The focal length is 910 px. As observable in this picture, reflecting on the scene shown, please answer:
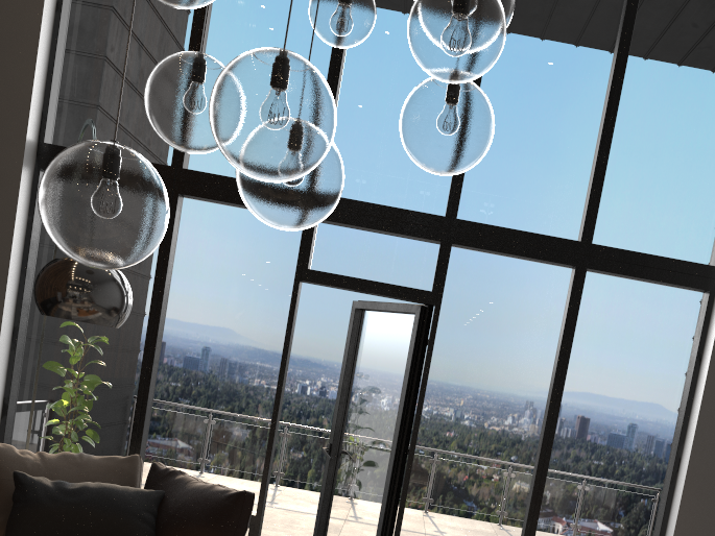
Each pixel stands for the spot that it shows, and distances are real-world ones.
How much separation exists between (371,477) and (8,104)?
3145mm

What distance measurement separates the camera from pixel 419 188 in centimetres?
597

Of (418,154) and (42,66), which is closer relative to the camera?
(418,154)

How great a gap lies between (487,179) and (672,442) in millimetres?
2051

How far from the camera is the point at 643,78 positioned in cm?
598

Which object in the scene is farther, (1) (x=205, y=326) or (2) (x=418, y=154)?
(1) (x=205, y=326)

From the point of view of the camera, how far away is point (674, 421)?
5.72m

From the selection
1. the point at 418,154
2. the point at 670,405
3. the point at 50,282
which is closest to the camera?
the point at 418,154

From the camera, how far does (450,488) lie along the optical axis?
5.74 m

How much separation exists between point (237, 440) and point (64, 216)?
4275 millimetres

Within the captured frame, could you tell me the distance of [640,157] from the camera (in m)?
5.92

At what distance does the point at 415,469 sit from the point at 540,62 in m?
2.66

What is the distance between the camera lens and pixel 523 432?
5.76 meters

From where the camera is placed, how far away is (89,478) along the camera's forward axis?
4.28 meters

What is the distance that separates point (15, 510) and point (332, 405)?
63.6 feet

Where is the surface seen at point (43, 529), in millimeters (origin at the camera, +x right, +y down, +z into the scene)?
(-1362, 1117, 3890)

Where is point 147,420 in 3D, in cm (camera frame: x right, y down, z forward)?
(-134, 97, 585)

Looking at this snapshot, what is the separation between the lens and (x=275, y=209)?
205 cm

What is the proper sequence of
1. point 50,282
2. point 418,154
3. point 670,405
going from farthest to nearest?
point 670,405, point 50,282, point 418,154

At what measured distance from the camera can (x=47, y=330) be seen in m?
5.99

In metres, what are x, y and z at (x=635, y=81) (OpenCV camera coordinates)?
(1.73, -1.14, 5.97)

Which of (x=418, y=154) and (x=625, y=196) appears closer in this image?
(x=418, y=154)

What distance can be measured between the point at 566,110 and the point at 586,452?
7.05 ft
